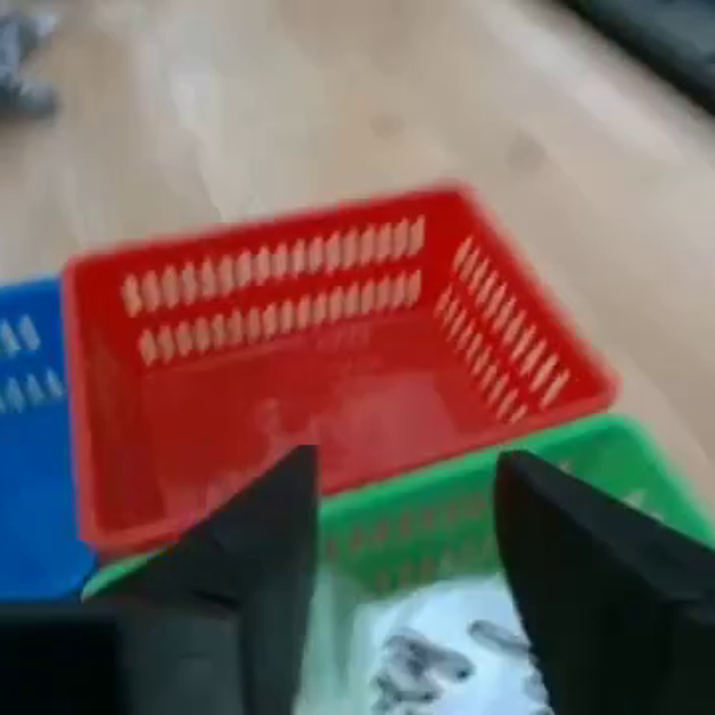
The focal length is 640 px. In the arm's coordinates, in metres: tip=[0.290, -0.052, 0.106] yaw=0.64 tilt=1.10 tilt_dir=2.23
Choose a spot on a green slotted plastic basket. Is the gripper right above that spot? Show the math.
Green slotted plastic basket: pixel (406, 529)
Spot straight below the gripper: (389, 673)
Offset right in the picture ≈ 0.006 m
Offset up in the picture ≈ 0.026 m
Picture right, in the arm's axes = (cos(yaw), sin(yaw)) = (cos(0.64), sin(0.64)) = (0.802, 0.597)
Picture up, in the arm's axes = (-sin(yaw), cos(yaw)) = (-0.597, 0.802)
Move = offset right × picture right + offset up × picture up = 0.006 × (0.802, 0.597) + 0.026 × (-0.597, 0.802) = (-0.011, 0.024) m
Target = tip + move = (0.290, -0.052) + (-0.011, 0.024) = (0.279, -0.028) m
Length of the move = √((-0.011)² + 0.024²) = 0.026 m
Lined up (within 0.02 m)? 0.026 ≥ 0.02, so no
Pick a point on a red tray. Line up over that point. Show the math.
Red tray: pixel (348, 328)
Spot straight below the gripper: (389, 673)
Offset right in the picture ≈ -0.010 m
Offset up in the picture ≈ 0.135 m
Picture right, in the arm's axes = (cos(yaw), sin(yaw)) = (cos(0.64), sin(0.64)) = (0.802, 0.597)
Picture up, in the arm's axes = (-sin(yaw), cos(yaw)) = (-0.597, 0.802)
Move = offset right × picture right + offset up × picture up = -0.010 × (0.802, 0.597) + 0.135 × (-0.597, 0.802) = (-0.089, 0.102) m
Target = tip + move = (0.290, -0.052) + (-0.089, 0.102) = (0.201, 0.050) m
Length of the move = √((-0.089)² + 0.102²) = 0.135 m
Lined up before the move (within 0.02 m)? 0.135 ≥ 0.02, so no
